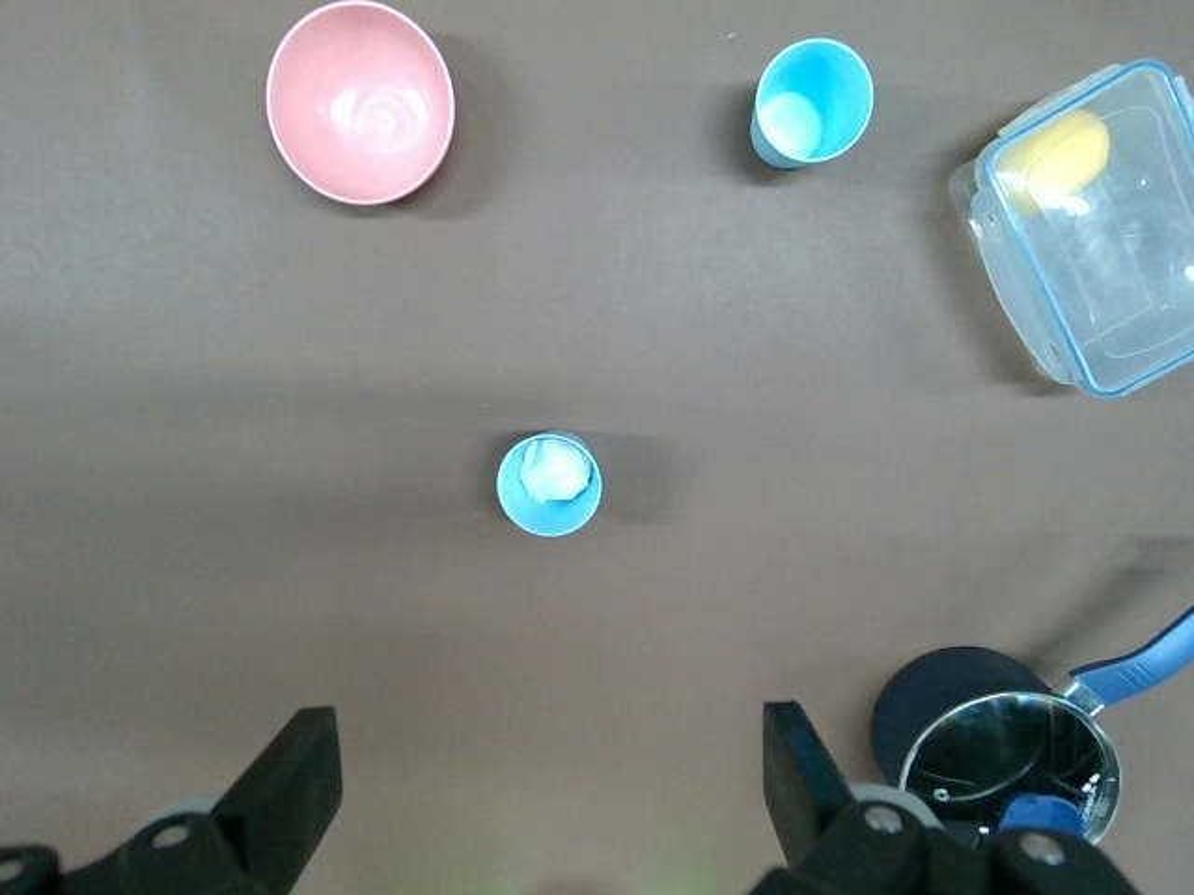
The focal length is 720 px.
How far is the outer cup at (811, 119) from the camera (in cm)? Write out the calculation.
Physical size ≈ 8.5 cm
Opposite edges: (811, 40), (811, 163)
Apparent size = 163 - 40 = 123 px
Distance = focal length · physical size / apparent size = 720 · 8.5 / 123 = 49.8 cm
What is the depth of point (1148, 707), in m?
0.63
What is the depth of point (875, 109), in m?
0.54
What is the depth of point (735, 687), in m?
0.64
